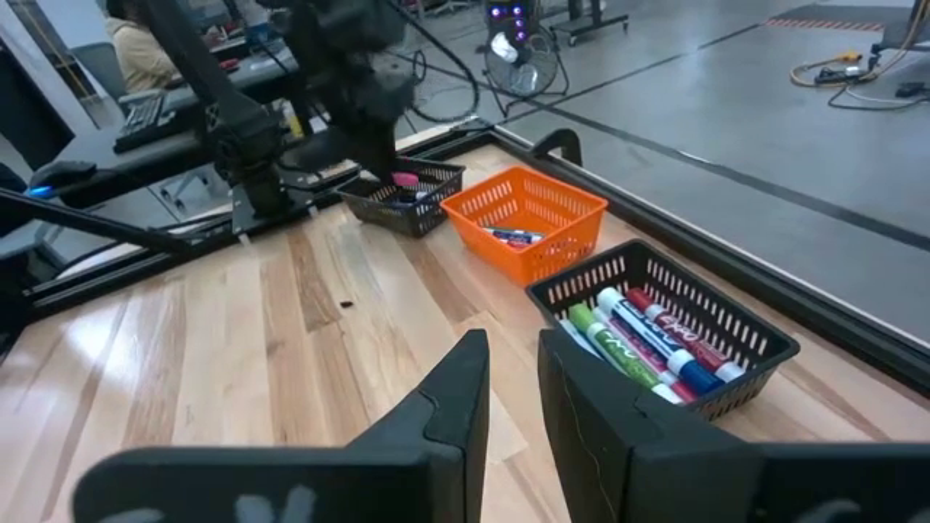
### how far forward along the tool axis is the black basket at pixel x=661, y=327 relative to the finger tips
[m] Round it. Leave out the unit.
0.22

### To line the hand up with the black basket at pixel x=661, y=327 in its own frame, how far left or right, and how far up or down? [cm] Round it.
right: 14, then down: 12

